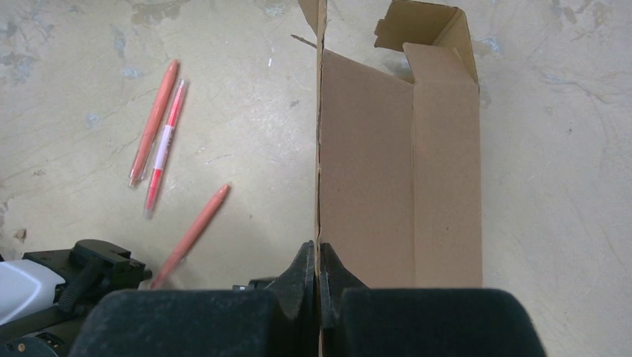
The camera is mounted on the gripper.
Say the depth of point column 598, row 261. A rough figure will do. 0.30 m
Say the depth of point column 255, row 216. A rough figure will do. 0.34 m
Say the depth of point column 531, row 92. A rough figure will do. 0.31 m
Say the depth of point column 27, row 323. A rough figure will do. 0.20 m
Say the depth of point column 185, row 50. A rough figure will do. 0.36 m
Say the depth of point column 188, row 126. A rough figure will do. 0.35 m
